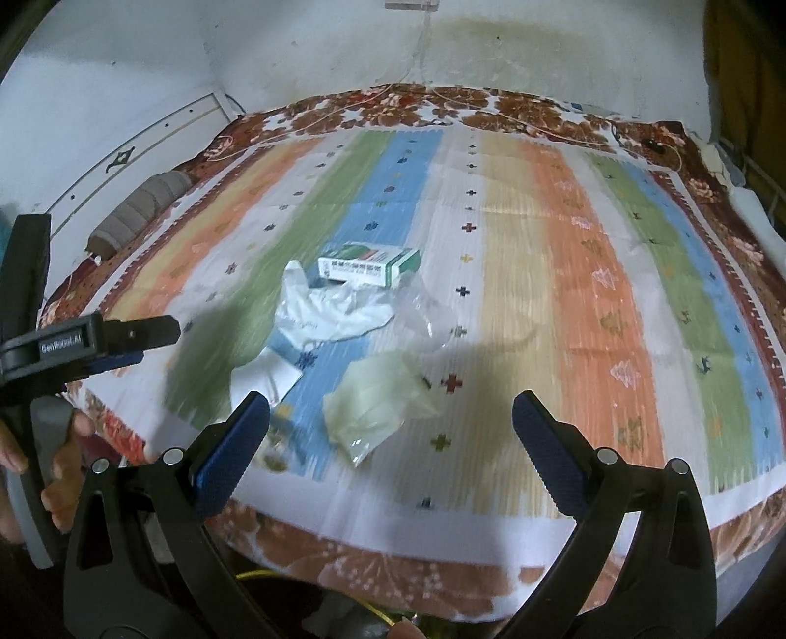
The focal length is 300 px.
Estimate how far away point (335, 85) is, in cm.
95.1
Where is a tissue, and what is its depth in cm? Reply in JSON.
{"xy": [267, 375], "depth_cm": 28.3}
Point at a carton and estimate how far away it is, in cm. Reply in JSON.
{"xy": [368, 265], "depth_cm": 31.7}
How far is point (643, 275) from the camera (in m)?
0.319
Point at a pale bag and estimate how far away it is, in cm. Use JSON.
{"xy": [378, 407], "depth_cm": 21.2}
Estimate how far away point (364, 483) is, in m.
0.210
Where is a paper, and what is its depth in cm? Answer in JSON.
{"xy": [323, 314], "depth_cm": 28.4}
